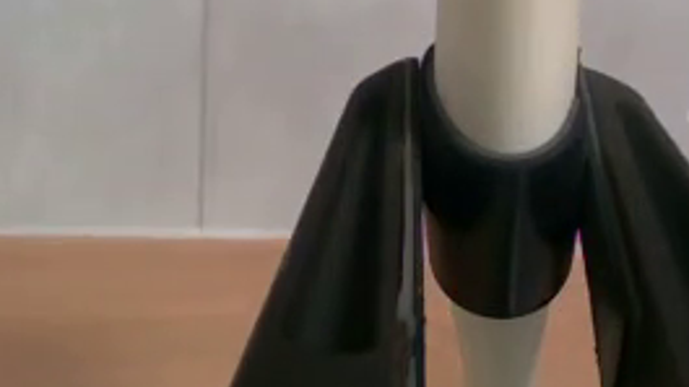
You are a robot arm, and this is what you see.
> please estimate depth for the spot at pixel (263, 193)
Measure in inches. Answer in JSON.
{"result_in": 30.1}
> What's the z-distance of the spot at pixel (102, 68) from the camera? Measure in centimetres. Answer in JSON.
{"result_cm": 67.3}
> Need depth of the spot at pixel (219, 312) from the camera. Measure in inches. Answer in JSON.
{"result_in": 25.8}
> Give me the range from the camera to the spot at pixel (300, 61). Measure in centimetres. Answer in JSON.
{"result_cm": 68.4}
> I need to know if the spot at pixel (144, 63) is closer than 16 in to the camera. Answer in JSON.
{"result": false}
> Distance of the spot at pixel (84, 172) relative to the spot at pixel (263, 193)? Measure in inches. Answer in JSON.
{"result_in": 6.0}
